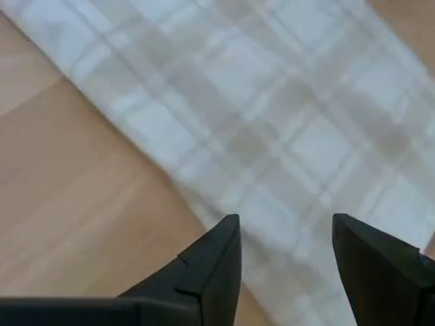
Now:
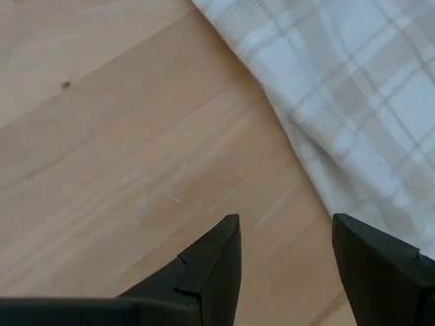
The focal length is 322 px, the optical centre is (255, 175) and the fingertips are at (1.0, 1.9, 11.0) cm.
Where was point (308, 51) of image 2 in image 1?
[191, 107]
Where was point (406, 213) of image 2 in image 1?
[309, 264]
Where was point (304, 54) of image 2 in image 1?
[185, 111]
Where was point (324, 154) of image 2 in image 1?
[214, 210]
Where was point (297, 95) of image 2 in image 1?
[177, 155]
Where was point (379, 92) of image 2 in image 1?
[279, 138]
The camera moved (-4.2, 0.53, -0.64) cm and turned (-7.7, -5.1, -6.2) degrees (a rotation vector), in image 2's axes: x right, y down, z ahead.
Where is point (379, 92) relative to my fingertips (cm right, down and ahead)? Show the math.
Match in image 1: (279, 138)
Lens distortion: small
Corrected for the turn = (279, 138) rotated by (7.7, 5.1, 6.2) degrees = (315, 97)
Disparity in x = 315 - 379 = -64 px
Pixels from centre = 315 - 255 = 60 px
Depth = (focal length · move right - pixels from centre · move ahead) / disparity = (322 · (-4.2) - 60 · (-0.64)) / (-64) = (-1352.4 - (-38.4)) / (-64) = -1314 / (-64) = 20.5 cm
Right of the camera = (x - centre x) · depth / focal length = (379 - 255) · 20.5 / 322 = 7.9 cm
Down from the camera = (y - centre y) · depth / focal length = (92 - 175) · 20.5 / 322 = -5.3 cm
From the fingertips = (right, down, depth) - fingertips = (7.9, -5.3, 20.5) - (1.0, 1.9, 11.0) = (6.9, -7.2, 9.5) cm
Would closing now pinch that exact spot? no
